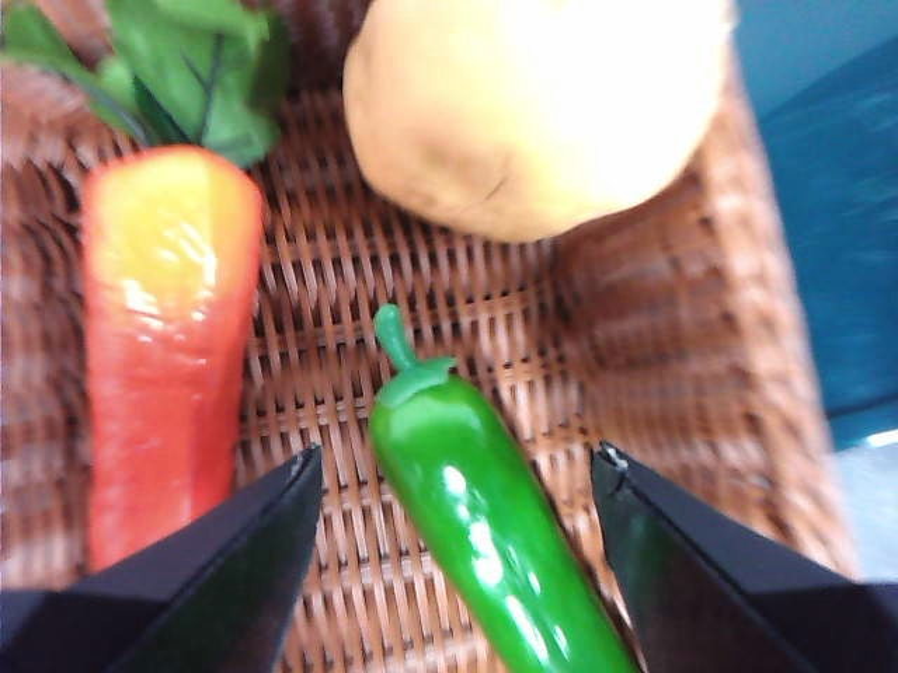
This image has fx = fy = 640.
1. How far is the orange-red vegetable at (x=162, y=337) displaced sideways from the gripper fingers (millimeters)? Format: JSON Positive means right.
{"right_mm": -67}
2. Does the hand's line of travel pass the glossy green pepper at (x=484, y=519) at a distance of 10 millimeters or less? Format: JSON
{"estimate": false}
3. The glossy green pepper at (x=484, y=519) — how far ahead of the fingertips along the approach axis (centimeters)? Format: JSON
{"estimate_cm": 2.0}
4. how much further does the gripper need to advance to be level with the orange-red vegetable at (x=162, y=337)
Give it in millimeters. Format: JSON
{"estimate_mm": 28}
